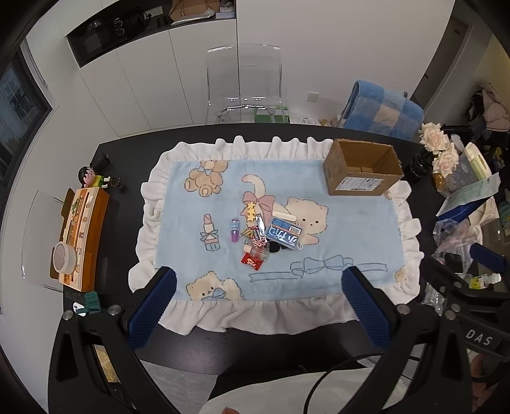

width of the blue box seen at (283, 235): 1.9 inches
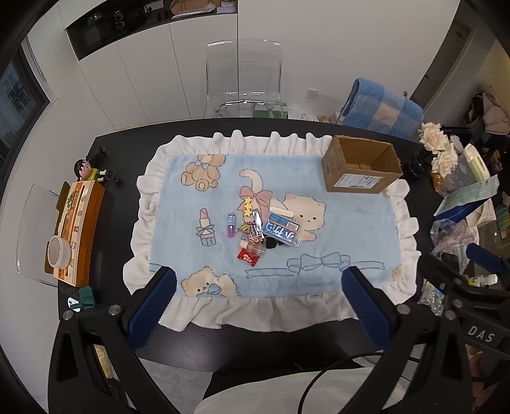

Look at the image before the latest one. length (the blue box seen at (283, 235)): 2.7 inches
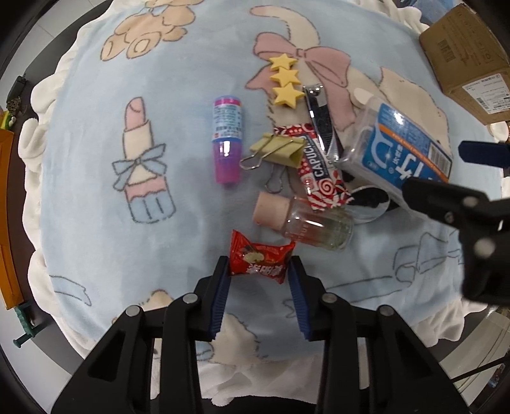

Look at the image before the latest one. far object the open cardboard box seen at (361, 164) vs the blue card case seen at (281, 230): the open cardboard box
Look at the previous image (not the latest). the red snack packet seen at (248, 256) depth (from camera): 16.2 inches
